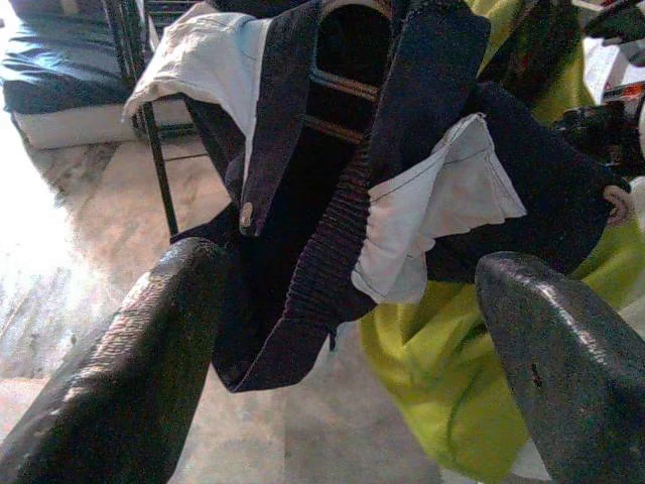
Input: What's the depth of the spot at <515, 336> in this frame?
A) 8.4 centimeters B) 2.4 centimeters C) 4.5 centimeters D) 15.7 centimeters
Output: A) 8.4 centimeters
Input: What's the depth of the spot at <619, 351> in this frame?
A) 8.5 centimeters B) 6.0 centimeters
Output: B) 6.0 centimeters
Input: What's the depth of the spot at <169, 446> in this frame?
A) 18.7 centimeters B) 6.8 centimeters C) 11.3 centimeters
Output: B) 6.8 centimeters
